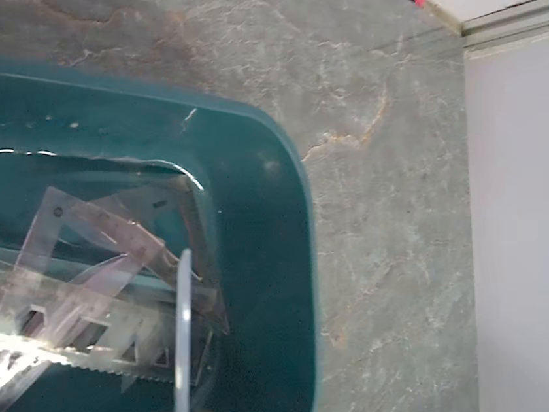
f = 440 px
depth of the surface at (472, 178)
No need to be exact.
About 64 cm from the camera.
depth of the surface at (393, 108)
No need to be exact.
About 46 cm from the camera.
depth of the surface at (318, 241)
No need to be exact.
About 35 cm from the camera.
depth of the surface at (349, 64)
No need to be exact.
About 39 cm from the camera.
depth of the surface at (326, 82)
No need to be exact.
About 36 cm from the camera.
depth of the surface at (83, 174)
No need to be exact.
About 19 cm from the camera.
